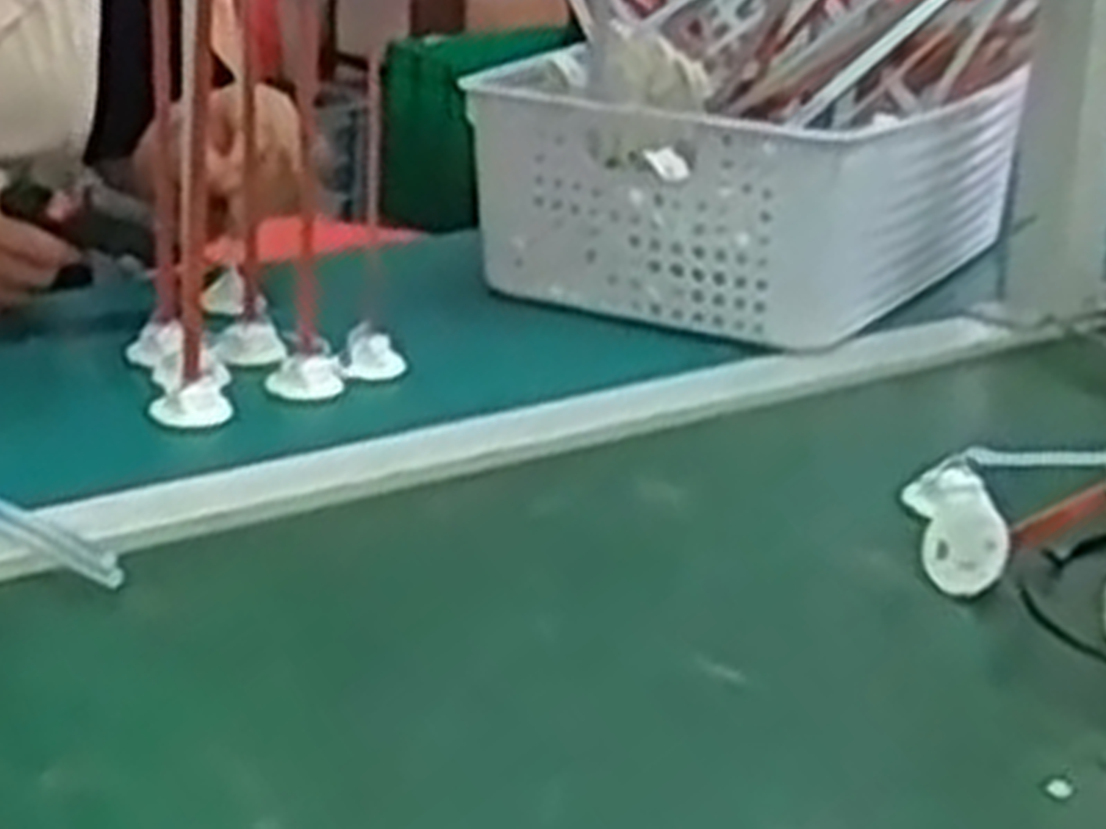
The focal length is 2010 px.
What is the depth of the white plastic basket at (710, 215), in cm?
123.0
